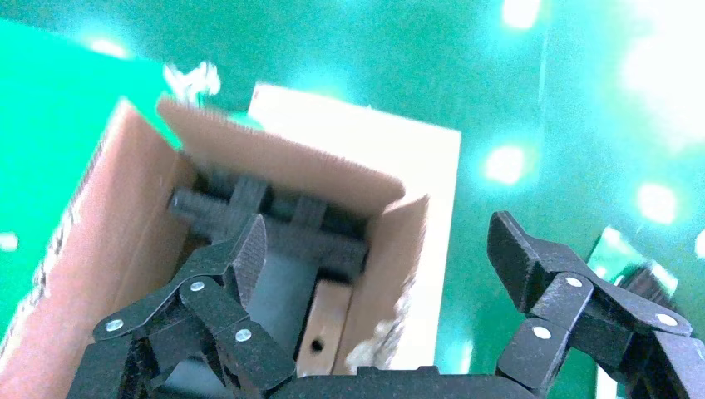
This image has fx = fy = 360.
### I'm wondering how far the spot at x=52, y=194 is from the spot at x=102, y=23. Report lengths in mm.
around 234 millimeters

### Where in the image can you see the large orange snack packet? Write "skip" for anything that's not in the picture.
skip

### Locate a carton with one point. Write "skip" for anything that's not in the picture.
x=108, y=250

